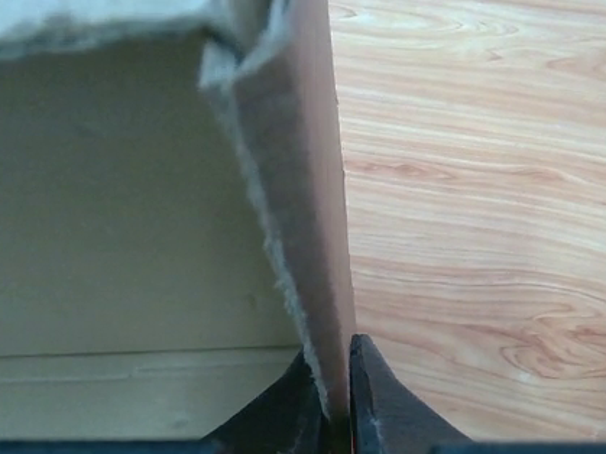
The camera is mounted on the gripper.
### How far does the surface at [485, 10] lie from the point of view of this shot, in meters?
0.336 meters

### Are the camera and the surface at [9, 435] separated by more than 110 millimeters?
Yes

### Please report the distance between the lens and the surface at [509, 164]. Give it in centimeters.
26.8 centimeters

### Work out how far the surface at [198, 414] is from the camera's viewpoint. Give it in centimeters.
20.6 centimeters

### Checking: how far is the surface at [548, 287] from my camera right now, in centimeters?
22.8 centimeters

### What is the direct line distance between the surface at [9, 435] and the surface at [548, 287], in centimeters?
21.9 centimeters

